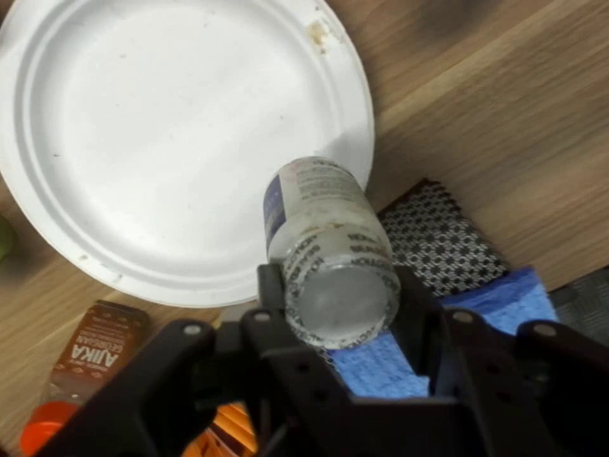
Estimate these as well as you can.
**I'm curious how wide the white bottle at (328, 204) is.**
~38 millimetres.

**Which of the white bottle at (328, 204) and the white plate at (160, 127) is at the front, depth-wise?**
The white bottle.

